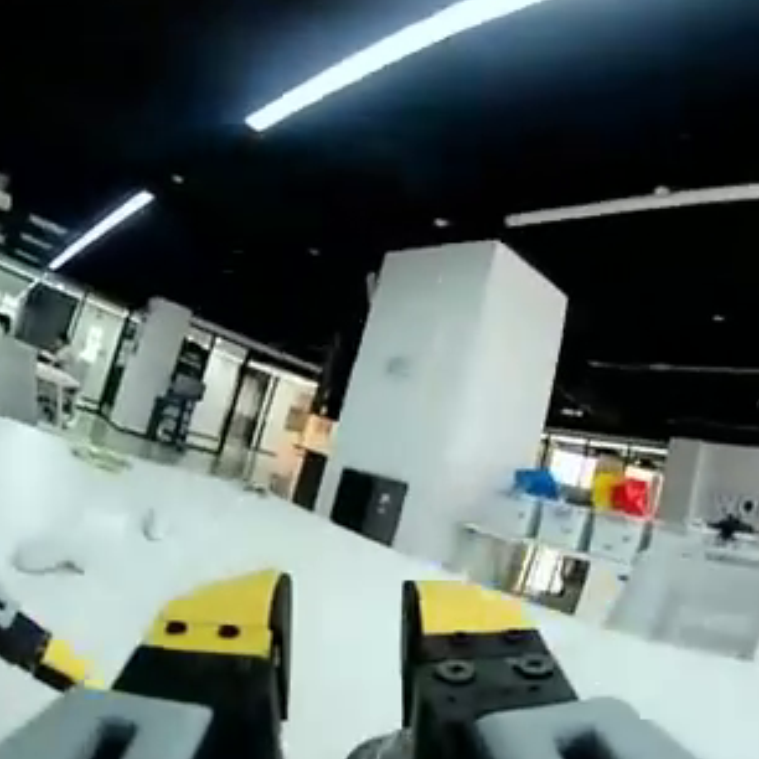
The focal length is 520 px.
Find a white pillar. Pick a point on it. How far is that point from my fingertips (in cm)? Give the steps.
Where the fingertips would meet: at (390, 536), depth ~ 12.8 cm
White pillar: at (447, 395), depth ~ 312.0 cm
Ahead = object depth - fingertip depth = 312.0 - 12.8 = 299.2 cm
Right of the fingertips ~ 60.0 cm
Down from the fingertips ~ 38.2 cm
Straight-line distance = sqrt(ahead**2 + right**2 + down**2) = sqrt(299.2**2 + 60.0**2 + 38.2**2) = 307.5 cm
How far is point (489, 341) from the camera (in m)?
3.206
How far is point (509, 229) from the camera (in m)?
3.362
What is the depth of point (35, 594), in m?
0.456
